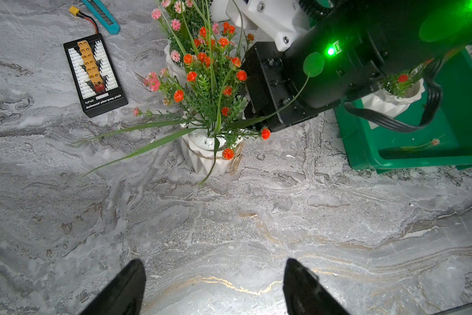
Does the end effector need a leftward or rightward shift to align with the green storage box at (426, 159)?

With respect to the fingers, the green storage box at (426, 159) is located on the right.

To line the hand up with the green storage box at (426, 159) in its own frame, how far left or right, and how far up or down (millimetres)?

In the gripper frame, pointing the fingers straight at the green storage box at (426, 159) calls for a shift of 299 mm to the right and 37 mm down.

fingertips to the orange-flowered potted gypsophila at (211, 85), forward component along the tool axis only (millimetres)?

Depth-wise, along the approach, the orange-flowered potted gypsophila at (211, 85) lies in front of the fingers by 128 mm.

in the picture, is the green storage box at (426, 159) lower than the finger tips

No.

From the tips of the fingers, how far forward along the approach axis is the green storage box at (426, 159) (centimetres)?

Measured along the approach axis, the fingertips are short of the green storage box at (426, 159) by 18.9 cm.

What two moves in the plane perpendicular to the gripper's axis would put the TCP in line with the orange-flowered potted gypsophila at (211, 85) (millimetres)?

The sideways and vertical offset from the gripper's axis to the orange-flowered potted gypsophila at (211, 85) is 3 mm to the left and 64 mm up.

